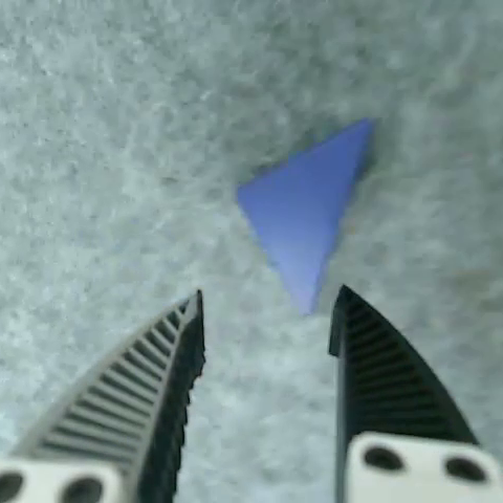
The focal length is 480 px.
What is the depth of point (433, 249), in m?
0.147
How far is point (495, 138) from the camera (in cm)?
13.6
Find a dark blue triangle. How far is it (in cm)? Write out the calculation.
Location: (307, 204)
Edge pixels: (245, 183), (341, 218)
Apparent span = √((341 - 245)² + (218 - 183)²) = 102 px
Physical span ≈ 3.1 cm
Depth = focal length × physical span / apparent span = 480 × 3.1 / 102 = 14.6 cm
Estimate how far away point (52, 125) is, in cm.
14.9
